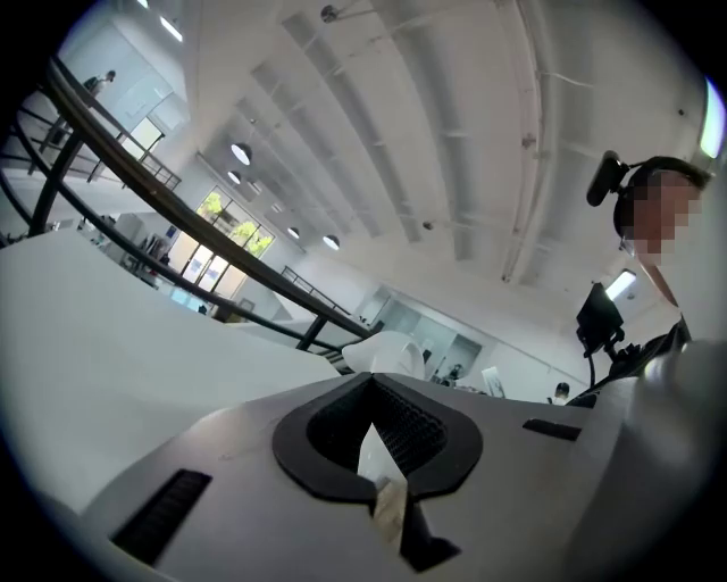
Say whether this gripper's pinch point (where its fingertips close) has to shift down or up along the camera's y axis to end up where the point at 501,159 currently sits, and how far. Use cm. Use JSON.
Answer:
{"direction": "up", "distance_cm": 190.4}

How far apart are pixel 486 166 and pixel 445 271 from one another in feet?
8.76

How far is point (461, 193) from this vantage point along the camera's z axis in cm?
271.5

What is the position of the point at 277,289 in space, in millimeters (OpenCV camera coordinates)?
(-435, -5, 782)

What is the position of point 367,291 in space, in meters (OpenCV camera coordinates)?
(0.012, 0.037, 5.396)

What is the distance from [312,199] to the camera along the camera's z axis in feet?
17.27

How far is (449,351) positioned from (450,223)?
4.09m

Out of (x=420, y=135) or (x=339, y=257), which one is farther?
(x=339, y=257)

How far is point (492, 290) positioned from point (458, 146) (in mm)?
3033

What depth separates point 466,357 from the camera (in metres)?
4.90

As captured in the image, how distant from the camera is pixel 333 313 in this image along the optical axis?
1.12 m

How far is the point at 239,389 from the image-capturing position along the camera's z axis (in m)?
0.35

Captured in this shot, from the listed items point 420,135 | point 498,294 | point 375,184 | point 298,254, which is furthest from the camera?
point 298,254

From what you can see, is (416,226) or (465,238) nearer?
(465,238)

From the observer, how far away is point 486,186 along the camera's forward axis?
7.392 ft

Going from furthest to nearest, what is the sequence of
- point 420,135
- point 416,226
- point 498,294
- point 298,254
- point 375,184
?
point 298,254, point 416,226, point 375,184, point 498,294, point 420,135

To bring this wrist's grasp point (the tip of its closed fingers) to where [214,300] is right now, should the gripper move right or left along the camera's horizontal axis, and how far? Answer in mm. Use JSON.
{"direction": "left", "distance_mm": 668}

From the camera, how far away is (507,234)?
8.780 ft

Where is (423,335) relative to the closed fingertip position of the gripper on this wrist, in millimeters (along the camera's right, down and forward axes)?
(1887, 1490, 5460)

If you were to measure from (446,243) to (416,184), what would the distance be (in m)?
1.82

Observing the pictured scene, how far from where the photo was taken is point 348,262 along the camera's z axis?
19.789 ft

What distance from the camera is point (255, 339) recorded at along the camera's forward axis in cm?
63.8

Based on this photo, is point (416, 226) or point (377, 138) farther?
point (416, 226)

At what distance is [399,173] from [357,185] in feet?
4.81

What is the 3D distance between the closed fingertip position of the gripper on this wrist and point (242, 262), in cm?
74.8

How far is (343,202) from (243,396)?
558.8 cm

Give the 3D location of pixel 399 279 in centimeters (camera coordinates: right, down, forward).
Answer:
(90.6, -31.9, 478.4)
